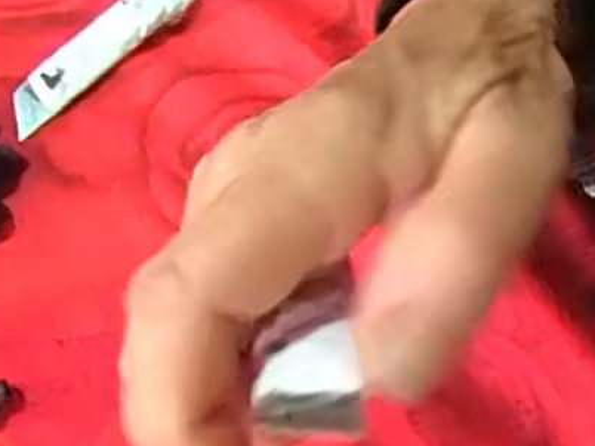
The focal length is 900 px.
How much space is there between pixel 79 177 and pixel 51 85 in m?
0.038

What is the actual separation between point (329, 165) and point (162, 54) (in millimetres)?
187

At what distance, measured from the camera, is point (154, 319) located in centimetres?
14.6

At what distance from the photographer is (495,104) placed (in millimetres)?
166

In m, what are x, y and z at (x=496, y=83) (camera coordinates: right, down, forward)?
(0.038, -0.026, 0.170)

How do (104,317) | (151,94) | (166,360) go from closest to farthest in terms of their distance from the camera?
(166,360), (104,317), (151,94)

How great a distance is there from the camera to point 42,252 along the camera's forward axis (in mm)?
298

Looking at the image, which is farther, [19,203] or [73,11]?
[73,11]

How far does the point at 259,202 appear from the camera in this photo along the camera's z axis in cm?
15.1

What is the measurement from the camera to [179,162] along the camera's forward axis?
1.018ft

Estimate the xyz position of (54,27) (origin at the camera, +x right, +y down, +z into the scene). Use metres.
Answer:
(-0.091, -0.073, 0.338)

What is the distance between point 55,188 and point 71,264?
0.029 metres

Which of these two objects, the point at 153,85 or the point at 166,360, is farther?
the point at 153,85

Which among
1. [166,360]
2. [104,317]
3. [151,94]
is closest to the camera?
[166,360]

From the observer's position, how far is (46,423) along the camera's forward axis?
0.280 metres

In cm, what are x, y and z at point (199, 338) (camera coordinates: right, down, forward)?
(-1.6, 1.9, 14.6)

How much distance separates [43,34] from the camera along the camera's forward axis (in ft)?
1.104

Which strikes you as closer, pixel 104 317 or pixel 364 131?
pixel 364 131

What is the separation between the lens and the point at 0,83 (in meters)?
0.328

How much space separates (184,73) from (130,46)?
0.081 feet

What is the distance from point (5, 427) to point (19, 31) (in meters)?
0.148

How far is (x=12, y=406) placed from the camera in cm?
28.1

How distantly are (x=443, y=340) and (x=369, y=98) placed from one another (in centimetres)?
4.6
